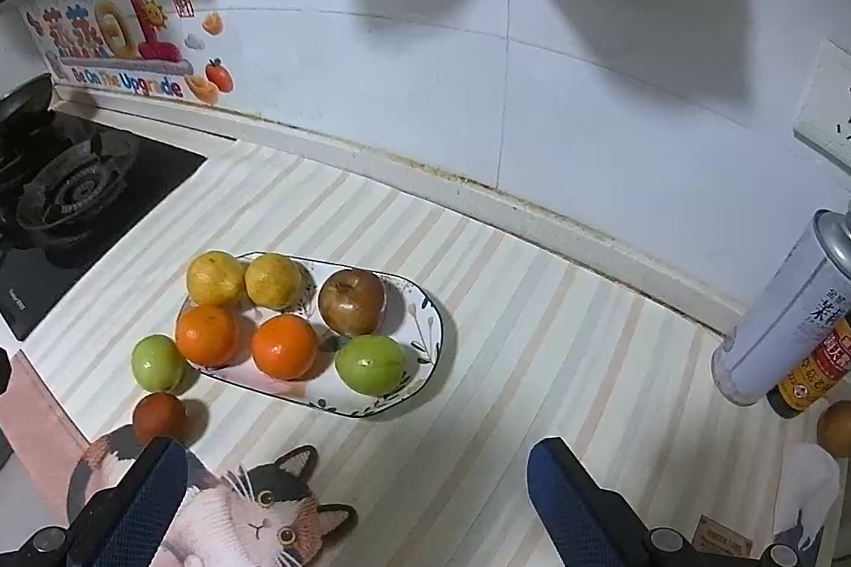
If I tell a helper to swap the green apple at (368, 365) with the lemon at (213, 276), in which direction would they carry the lemon at (213, 276) across the image, right or left?
right
Looking at this photo directly, which side of the picture is the lemon at (213, 276) on, left or right?
left
